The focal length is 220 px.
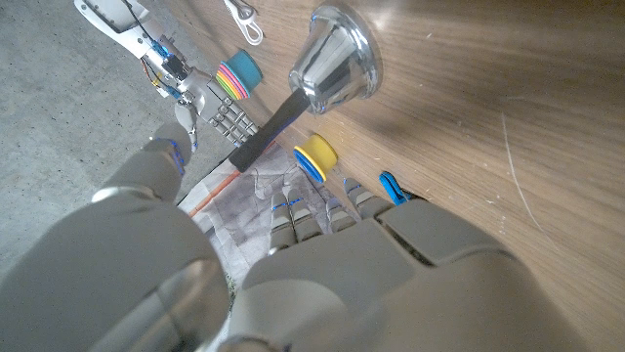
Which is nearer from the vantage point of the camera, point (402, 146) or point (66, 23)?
point (402, 146)

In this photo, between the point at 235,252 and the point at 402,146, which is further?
the point at 235,252

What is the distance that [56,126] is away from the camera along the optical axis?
73.7 cm

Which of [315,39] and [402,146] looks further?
[402,146]

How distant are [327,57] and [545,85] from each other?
11.5 cm

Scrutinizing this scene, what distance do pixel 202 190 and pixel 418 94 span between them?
1.084 metres

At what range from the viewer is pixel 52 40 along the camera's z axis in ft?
2.114

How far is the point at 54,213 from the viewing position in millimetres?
854

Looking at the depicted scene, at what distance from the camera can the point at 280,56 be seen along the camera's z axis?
29.0 centimetres

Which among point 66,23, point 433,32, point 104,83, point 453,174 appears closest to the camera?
point 433,32

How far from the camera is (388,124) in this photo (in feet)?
0.678

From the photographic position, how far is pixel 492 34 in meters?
0.095

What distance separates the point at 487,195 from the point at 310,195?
672mm

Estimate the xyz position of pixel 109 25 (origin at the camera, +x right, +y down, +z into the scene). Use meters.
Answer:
(-0.325, -0.234, 0.360)

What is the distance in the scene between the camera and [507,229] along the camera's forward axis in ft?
0.586

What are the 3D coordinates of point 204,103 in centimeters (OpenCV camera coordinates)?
(-23.8, -16.5, 50.5)

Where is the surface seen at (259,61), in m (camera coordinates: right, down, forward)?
(-0.083, -0.188, 0.374)

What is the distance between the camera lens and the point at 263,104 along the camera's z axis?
2.035 feet

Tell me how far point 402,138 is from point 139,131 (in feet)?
3.347

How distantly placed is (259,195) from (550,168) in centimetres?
86.7

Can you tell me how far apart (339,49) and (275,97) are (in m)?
0.333

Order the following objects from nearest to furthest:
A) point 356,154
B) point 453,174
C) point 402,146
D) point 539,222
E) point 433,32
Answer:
point 433,32, point 539,222, point 453,174, point 402,146, point 356,154

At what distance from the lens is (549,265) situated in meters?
0.170
